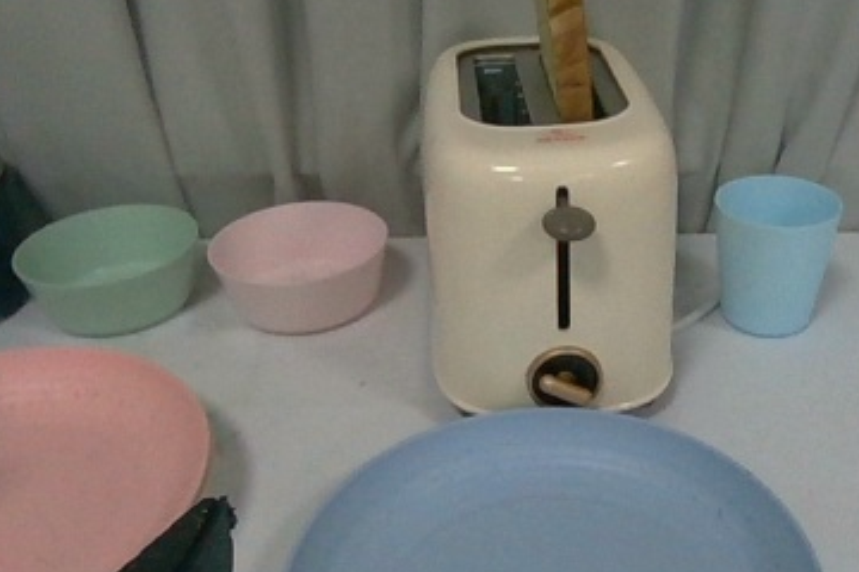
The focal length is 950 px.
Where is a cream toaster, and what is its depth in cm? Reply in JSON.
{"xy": [547, 213], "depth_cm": 44.5}
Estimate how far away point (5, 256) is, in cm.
64.2
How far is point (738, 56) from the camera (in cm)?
63.6
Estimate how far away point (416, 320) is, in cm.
63.4
